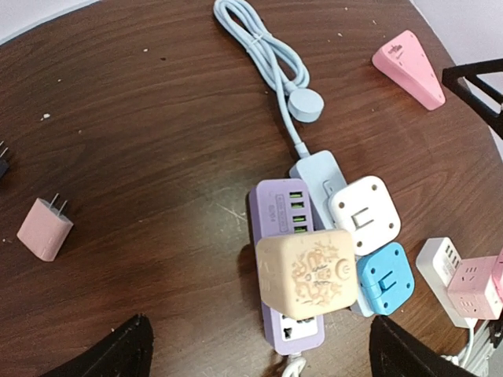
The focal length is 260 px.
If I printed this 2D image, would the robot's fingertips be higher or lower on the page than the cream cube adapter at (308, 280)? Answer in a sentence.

In the 2D image, the robot's fingertips appear lower than the cream cube adapter at (308, 280).

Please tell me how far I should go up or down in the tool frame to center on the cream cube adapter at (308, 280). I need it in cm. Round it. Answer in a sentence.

In the end effector's frame, the vertical correction needed to align with the cream cube adapter at (308, 280) is 3 cm down.

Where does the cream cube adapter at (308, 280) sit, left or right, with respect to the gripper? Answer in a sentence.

With respect to the fingers, the cream cube adapter at (308, 280) is located on the right.

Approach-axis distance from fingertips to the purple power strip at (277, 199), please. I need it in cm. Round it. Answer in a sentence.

Along the gripper's pointing direction, the purple power strip at (277, 199) lies ahead of the fingertips by 15 cm.

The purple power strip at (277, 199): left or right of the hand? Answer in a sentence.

To center on the purple power strip at (277, 199), the arm must translate right.

